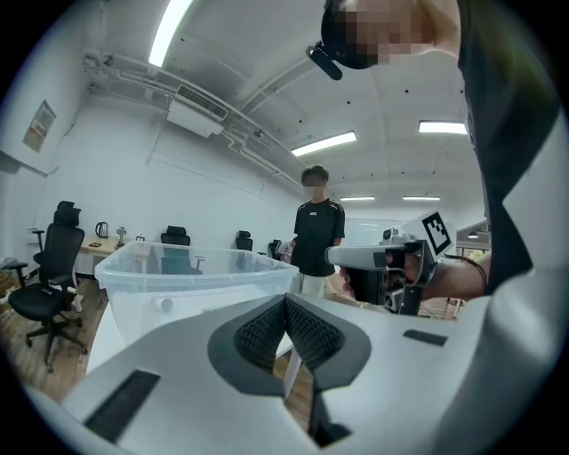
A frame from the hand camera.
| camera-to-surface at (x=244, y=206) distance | 3.08 metres |
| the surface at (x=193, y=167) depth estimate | 2.14 metres |
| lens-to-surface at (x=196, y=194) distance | 2.24 metres |
